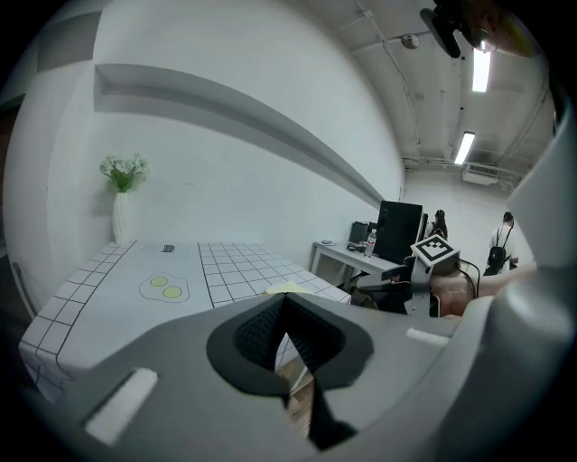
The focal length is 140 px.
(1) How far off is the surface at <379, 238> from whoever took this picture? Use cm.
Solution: 102.8
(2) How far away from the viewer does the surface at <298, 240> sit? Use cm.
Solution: 105.3
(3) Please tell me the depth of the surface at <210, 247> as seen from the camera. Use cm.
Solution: 57.9
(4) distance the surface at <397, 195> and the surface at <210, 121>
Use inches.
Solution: 151.1
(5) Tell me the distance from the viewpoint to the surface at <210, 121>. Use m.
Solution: 0.488
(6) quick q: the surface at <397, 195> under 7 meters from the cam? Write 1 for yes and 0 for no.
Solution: 1
